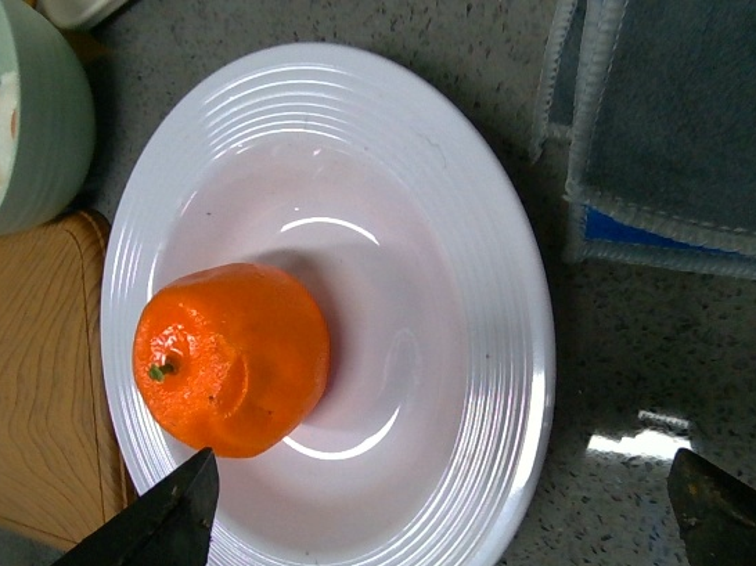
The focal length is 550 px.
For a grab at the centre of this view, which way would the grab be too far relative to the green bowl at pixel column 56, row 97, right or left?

Right.

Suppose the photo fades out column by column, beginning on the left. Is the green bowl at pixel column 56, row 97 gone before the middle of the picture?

Yes.

